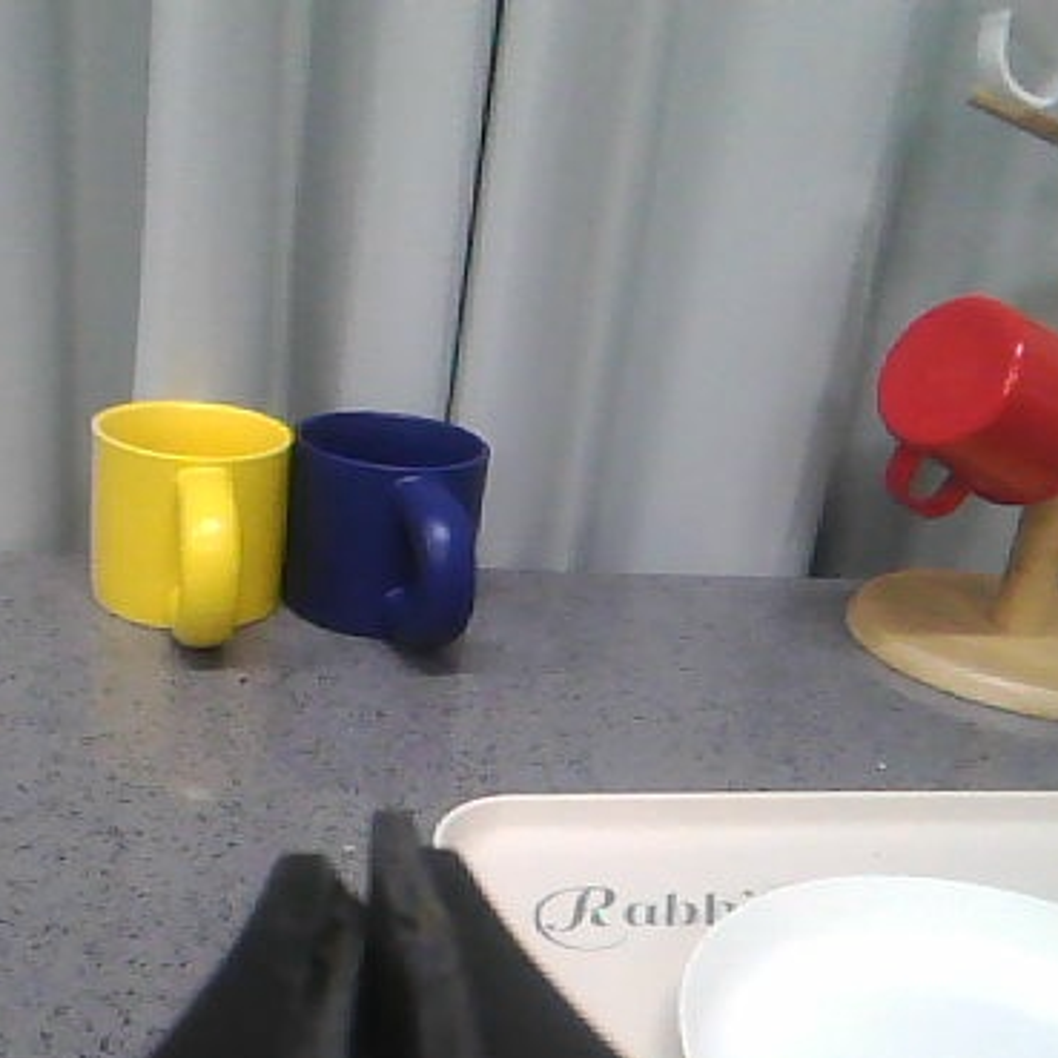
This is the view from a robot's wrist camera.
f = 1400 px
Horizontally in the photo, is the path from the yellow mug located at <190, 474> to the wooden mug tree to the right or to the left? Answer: right
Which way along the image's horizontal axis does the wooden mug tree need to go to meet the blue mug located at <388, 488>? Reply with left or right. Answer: left
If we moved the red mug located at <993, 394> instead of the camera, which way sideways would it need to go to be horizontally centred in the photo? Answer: left
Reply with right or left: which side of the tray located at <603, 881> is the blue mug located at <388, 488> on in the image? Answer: left
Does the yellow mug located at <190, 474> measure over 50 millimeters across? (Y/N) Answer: Y
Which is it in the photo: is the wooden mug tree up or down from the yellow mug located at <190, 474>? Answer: down
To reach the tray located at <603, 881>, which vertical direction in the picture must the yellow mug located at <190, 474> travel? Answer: down
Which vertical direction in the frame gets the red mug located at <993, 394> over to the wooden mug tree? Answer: down
